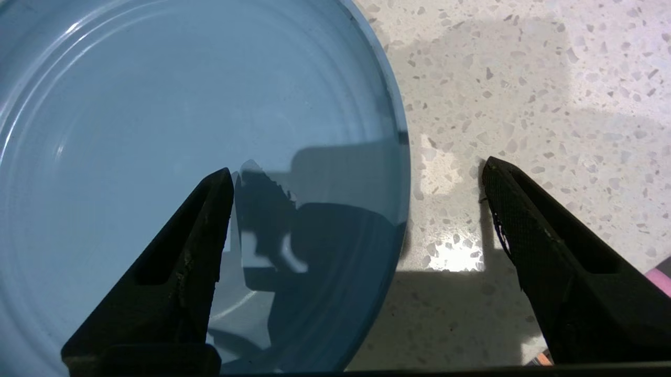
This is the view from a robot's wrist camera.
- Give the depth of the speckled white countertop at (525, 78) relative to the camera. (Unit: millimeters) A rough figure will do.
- 142mm
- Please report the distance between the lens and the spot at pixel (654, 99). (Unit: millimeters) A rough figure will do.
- 134mm
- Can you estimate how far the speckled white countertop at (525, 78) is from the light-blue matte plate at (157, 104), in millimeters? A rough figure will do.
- 162mm
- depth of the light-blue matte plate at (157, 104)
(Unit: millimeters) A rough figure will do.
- 155mm
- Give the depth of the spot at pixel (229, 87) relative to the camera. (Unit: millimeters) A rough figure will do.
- 152mm
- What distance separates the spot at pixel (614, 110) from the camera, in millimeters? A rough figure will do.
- 135mm
